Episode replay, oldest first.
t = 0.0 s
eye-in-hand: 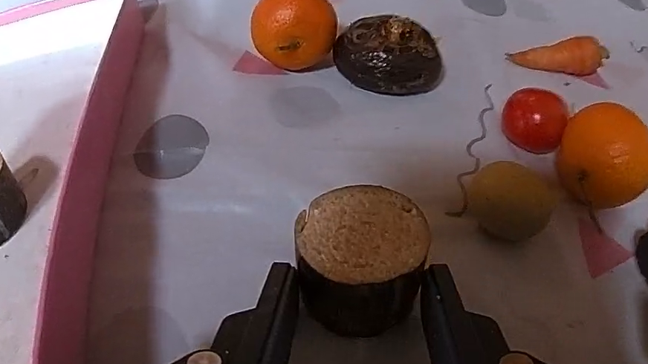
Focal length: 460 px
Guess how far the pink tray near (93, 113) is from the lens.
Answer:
Roughly 137 millimeters.
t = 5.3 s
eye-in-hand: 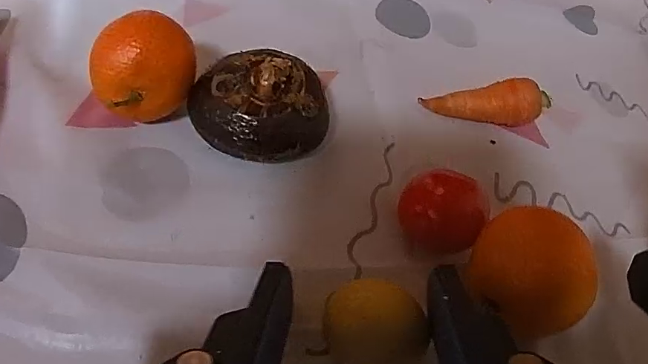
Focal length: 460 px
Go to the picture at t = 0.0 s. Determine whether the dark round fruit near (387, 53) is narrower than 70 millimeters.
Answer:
Yes.
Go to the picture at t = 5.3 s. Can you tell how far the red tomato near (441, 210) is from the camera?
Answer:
Roughly 136 millimeters.
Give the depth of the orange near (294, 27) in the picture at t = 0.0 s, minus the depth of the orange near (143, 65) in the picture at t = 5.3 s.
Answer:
54 millimeters.
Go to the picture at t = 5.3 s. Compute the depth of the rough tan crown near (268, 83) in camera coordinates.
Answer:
Roughly 144 millimeters.
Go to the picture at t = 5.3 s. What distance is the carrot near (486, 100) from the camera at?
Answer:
Roughly 190 millimeters.
